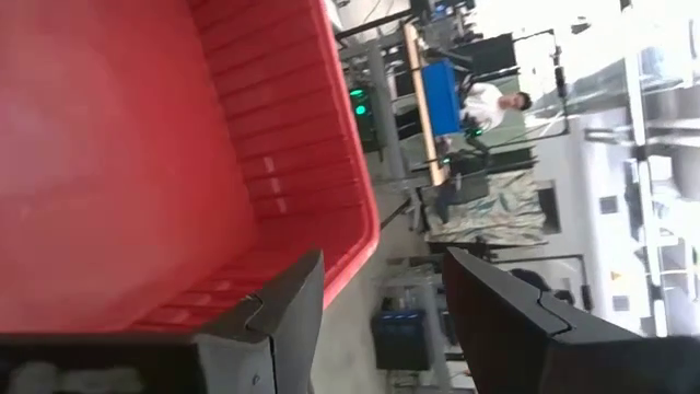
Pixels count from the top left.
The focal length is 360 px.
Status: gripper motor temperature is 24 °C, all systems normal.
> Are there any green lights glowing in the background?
Yes, there are.
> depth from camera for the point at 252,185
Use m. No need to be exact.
0.6 m
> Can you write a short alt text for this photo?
A tilted view past dark gripper fingers shows a red plastic bin in a busy workspace.
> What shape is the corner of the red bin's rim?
The corner of the red bin's rim is rounded.
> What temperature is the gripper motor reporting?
24 °C
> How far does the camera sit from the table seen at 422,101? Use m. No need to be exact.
2.7 m
